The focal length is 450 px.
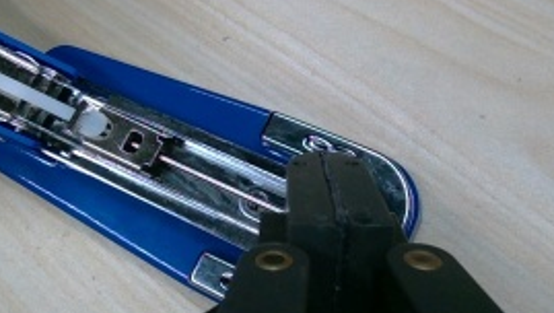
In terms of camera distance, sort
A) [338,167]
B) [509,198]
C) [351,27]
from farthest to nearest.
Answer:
1. [351,27]
2. [509,198]
3. [338,167]

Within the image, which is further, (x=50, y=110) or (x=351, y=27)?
(x=351, y=27)

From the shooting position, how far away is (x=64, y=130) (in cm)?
13.6

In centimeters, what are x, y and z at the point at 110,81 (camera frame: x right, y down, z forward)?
(-5.6, -2.5, 15.1)

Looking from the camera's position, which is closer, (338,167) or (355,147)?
(338,167)

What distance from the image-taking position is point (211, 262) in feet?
0.401

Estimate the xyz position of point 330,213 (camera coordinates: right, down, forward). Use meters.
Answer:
(0.009, 0.010, 0.078)

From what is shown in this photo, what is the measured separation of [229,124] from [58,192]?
0.059 m

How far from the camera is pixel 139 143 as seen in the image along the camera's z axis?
137 millimetres

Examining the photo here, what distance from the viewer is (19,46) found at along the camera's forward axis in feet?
0.416

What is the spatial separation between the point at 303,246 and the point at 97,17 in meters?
0.136

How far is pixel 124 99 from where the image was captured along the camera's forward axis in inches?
5.65

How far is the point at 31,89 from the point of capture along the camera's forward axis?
0.128 metres

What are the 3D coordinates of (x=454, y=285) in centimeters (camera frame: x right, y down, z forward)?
(2.5, 1.8, 6.3)

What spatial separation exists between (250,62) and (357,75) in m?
0.037

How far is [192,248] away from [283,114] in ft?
0.162

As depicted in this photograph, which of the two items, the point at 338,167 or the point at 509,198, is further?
the point at 509,198

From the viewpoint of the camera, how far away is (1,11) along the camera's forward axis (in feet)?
0.579

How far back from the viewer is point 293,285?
2.50 inches

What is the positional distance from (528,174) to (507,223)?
0.017m

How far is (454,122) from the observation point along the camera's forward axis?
0.455 ft

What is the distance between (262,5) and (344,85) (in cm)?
4.4

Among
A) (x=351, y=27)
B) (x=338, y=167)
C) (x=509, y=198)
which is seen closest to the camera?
(x=338, y=167)
